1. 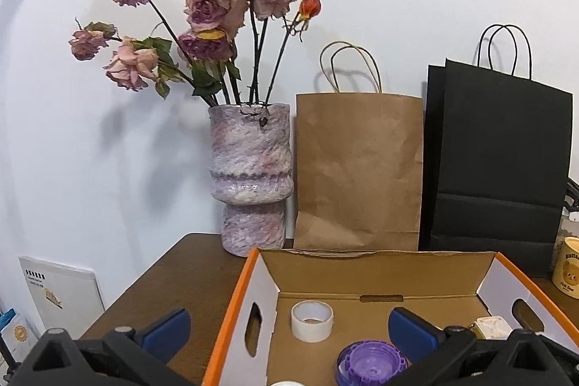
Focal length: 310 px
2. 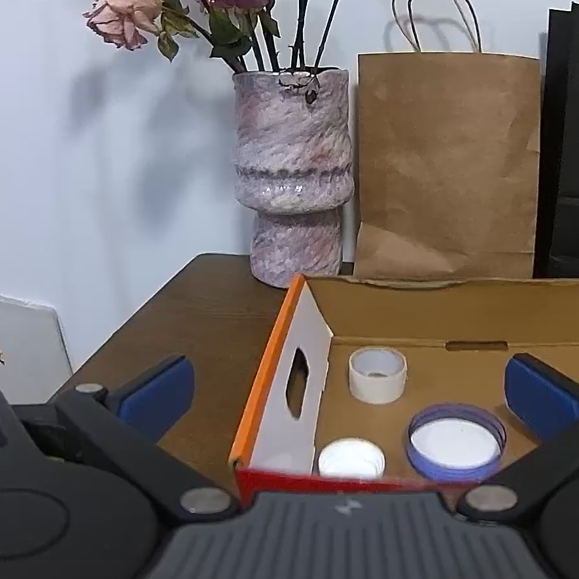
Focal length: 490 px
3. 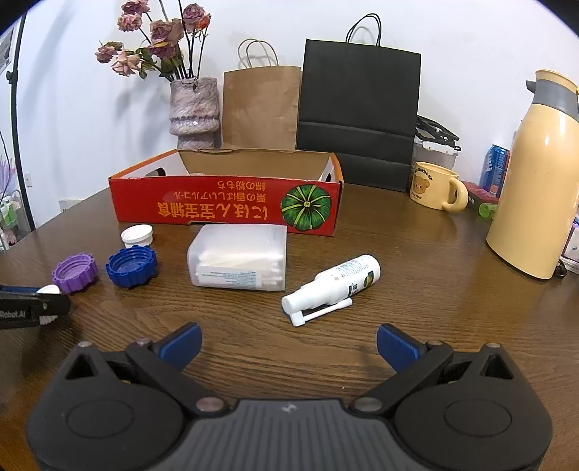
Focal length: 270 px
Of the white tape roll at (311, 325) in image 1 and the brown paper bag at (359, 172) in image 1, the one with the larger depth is the brown paper bag.
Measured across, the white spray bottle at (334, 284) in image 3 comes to 3.4 centimeters.
